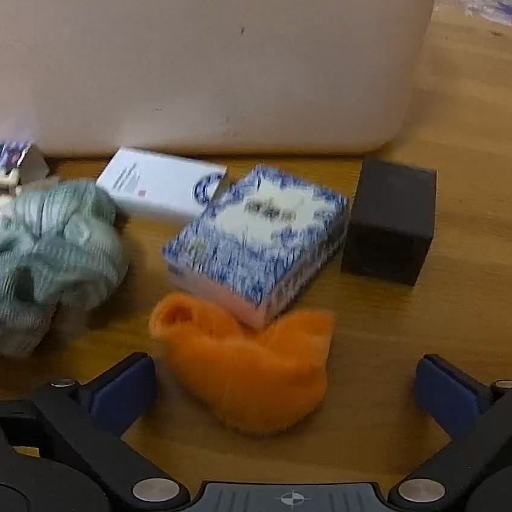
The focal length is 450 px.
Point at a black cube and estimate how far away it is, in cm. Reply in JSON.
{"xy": [393, 209], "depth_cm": 16.2}
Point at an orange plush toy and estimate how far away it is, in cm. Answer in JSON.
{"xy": [262, 380], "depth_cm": 13.1}
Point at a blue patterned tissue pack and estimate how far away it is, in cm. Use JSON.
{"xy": [269, 233], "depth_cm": 16.3}
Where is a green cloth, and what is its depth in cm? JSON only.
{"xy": [55, 247], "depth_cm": 13.9}
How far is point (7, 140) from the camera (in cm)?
20.3
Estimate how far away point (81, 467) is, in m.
0.063
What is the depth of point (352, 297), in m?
0.174
